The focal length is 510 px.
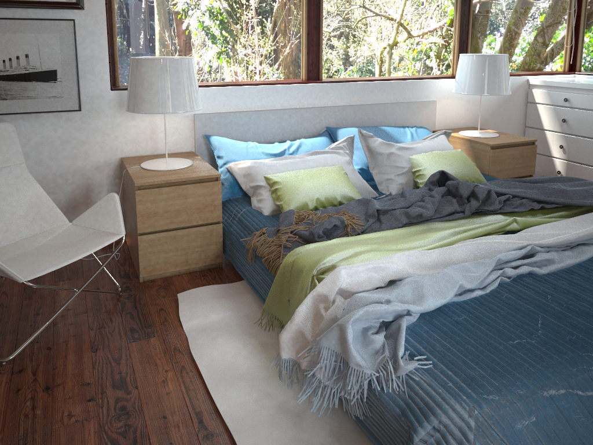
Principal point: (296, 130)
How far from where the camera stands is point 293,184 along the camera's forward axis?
261cm

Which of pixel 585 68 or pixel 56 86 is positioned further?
pixel 585 68

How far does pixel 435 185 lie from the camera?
260cm

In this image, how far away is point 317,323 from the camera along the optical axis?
5.36 ft

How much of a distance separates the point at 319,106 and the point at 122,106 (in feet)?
4.24

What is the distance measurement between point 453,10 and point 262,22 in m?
1.63

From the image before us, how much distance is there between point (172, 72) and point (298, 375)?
5.01 ft

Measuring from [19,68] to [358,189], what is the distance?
194cm

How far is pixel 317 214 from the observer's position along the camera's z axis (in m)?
2.39

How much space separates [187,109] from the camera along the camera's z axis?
261 cm

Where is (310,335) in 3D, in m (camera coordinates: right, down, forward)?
(0.04, 0.66, 1.62)

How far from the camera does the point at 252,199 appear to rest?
9.03 feet

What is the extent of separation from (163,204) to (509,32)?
10.8 feet

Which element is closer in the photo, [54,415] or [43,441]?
[43,441]

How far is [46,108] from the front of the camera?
2.75 m

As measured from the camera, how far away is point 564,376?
1.36 metres

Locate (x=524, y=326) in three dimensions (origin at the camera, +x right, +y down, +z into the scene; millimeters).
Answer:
(714, 613, 1584)

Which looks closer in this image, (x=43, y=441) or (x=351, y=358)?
(x=351, y=358)

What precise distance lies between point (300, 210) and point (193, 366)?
0.88 metres

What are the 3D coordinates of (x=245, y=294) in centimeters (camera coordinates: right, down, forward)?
(-24, 77, 237)

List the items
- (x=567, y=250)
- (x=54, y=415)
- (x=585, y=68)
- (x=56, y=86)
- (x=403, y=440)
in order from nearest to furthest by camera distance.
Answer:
(x=403, y=440) → (x=54, y=415) → (x=567, y=250) → (x=56, y=86) → (x=585, y=68)

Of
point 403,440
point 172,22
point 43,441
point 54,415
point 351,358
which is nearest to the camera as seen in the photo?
point 403,440

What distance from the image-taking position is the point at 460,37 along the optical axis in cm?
409
